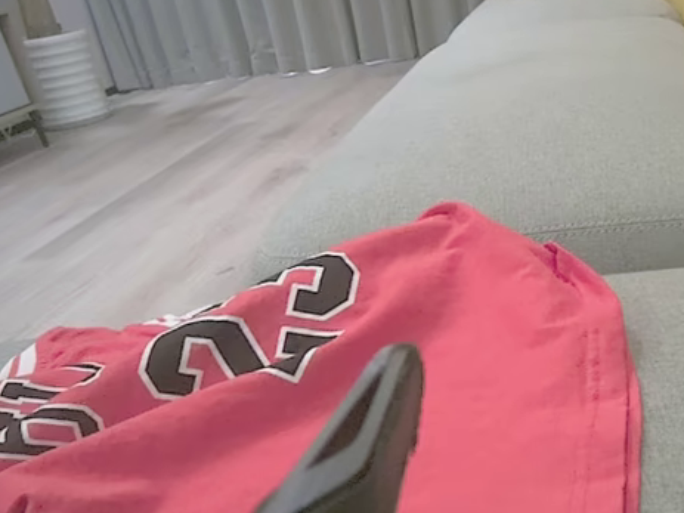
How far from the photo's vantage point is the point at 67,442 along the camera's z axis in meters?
0.321

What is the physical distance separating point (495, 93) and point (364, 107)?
6.530ft

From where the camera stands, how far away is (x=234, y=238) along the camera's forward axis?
1.772 meters

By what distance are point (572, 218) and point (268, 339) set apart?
32.5cm

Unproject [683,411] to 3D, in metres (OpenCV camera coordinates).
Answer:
(0.128, 0.060, 0.256)

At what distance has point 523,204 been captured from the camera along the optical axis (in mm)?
606

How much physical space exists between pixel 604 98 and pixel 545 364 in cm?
58.5

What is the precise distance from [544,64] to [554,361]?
0.805 m

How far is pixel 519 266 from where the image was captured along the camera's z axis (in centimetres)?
36.0

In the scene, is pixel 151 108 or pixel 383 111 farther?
pixel 151 108

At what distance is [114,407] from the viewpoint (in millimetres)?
328

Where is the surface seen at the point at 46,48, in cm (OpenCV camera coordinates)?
(-111.0, -80.7, 333.2)

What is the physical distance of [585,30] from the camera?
4.206 feet

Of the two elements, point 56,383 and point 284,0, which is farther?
point 284,0

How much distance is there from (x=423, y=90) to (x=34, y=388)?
76.1 cm

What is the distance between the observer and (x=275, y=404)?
0.312 meters

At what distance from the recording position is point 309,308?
0.354 metres

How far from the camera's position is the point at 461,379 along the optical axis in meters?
0.308

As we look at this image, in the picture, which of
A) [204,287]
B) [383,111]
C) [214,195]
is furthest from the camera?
[214,195]

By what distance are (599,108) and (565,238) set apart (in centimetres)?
24.5

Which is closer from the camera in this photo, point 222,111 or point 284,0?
point 222,111

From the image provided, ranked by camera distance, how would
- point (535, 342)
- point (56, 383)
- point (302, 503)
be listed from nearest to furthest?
point (302, 503) → point (535, 342) → point (56, 383)

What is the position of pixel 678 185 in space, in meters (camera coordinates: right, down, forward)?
(0.276, -0.063, 0.570)
